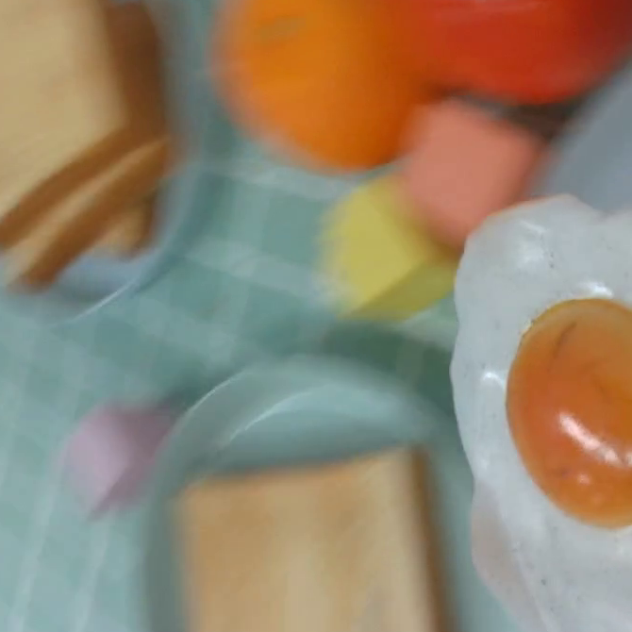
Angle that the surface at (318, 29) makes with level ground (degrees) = 20
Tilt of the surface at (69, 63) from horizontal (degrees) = 4
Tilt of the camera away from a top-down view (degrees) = 42
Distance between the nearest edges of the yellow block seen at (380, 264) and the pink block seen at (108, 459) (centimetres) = 12.7
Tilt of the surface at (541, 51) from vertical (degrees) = 14
